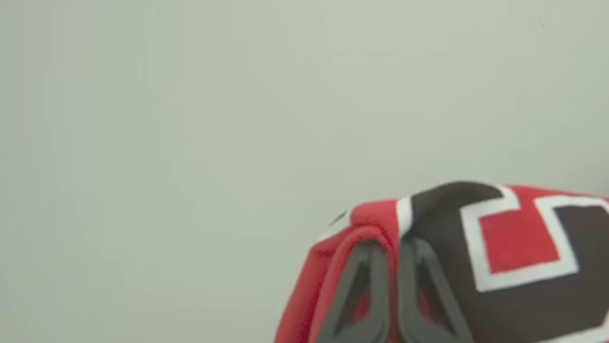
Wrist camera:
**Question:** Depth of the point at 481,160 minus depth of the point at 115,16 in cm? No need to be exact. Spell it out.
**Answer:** Twenty-three centimetres

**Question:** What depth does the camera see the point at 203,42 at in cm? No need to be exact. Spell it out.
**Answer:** Sixty-eight centimetres

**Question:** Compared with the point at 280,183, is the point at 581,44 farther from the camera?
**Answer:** Yes

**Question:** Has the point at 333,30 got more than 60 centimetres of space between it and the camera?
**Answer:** Yes

